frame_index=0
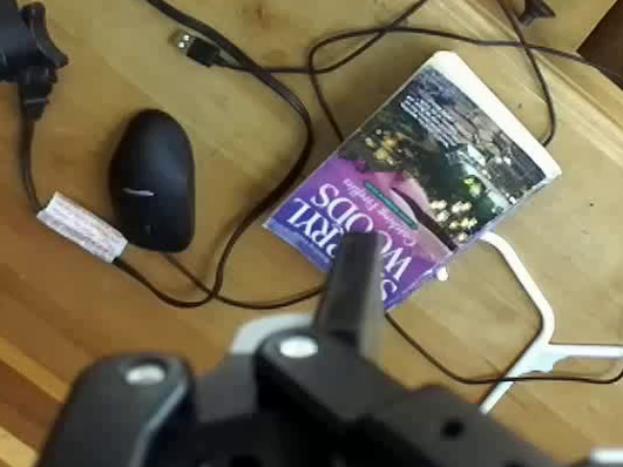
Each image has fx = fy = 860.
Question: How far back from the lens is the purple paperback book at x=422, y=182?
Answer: Approximately 50.5 cm.

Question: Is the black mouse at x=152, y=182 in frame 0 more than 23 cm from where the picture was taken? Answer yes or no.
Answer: Yes.

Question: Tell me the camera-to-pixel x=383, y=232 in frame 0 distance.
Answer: Approximately 53.0 cm.

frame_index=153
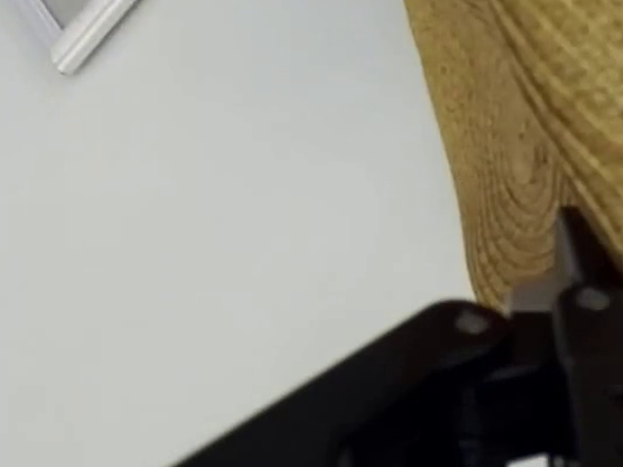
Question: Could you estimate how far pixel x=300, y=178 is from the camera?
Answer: Approximately 73.1 cm.

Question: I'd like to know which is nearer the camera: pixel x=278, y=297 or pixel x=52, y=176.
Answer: Pixel x=278, y=297.

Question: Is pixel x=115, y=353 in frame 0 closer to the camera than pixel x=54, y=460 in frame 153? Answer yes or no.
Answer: Yes.

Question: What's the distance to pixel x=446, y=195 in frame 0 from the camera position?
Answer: Approximately 50.5 cm.

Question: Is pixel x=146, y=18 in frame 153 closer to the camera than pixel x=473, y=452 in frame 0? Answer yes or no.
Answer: No.

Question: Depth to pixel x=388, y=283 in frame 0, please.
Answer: Approximately 54.8 cm.

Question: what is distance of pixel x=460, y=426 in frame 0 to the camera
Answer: Approximately 9.2 cm.

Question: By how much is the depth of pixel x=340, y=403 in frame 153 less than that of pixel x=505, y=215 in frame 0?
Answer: 39.7 cm.

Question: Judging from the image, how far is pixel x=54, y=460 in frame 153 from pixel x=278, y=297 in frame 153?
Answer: Approximately 26.0 cm.

